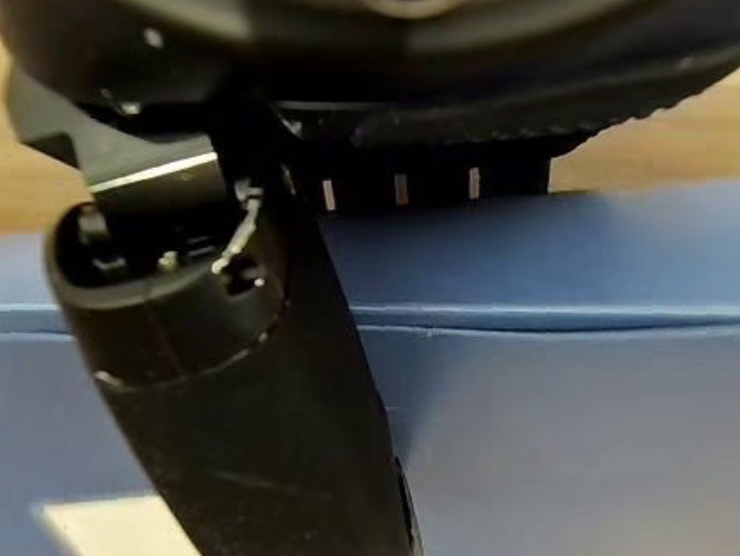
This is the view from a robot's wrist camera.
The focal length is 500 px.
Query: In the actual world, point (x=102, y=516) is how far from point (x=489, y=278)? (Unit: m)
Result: The distance separating point (x=102, y=516) and point (x=489, y=278) is roughly 0.12 m.
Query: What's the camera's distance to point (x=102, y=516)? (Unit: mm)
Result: Point (x=102, y=516) has a depth from the camera of 132 mm.
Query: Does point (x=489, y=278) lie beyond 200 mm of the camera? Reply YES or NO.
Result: NO
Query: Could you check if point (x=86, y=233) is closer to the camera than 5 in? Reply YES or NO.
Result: YES
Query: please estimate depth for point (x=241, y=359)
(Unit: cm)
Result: Point (x=241, y=359) sits 6 cm from the camera.
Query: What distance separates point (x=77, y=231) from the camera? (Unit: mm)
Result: In camera coordinates, point (x=77, y=231) has a depth of 64 mm.
